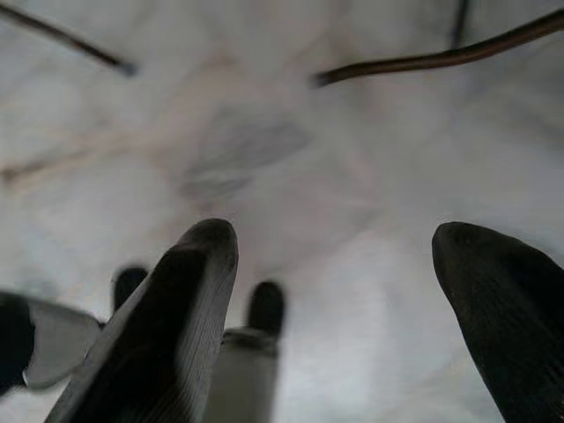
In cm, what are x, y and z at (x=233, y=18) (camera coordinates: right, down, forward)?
(-10.4, -39.8, 74.5)

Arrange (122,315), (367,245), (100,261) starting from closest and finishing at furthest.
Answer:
(122,315), (367,245), (100,261)

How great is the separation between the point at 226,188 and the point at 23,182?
456 millimetres

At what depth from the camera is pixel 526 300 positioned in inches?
2.44

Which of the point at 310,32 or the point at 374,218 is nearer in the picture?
the point at 374,218

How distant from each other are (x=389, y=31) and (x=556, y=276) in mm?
765

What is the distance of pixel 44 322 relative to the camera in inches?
13.12

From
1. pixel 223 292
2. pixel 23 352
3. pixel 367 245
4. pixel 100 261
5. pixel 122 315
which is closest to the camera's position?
pixel 122 315

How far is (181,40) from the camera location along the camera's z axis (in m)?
0.744

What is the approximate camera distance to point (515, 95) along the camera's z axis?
703mm

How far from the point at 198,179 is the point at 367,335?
0.412 meters

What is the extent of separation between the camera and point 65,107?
0.751 meters

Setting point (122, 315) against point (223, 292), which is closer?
point (122, 315)

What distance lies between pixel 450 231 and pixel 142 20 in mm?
841

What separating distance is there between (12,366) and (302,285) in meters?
0.420

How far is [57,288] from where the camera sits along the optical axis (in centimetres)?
70.0

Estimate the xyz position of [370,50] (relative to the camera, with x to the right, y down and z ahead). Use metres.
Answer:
(0.178, -0.316, 0.716)

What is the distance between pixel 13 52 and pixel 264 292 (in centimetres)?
75.9

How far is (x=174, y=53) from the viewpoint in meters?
0.741

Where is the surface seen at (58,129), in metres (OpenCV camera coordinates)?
(-0.475, -0.164, 0.750)

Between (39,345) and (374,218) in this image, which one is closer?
(39,345)

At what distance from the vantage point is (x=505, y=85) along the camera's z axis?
698 millimetres

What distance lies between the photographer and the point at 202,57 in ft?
2.417
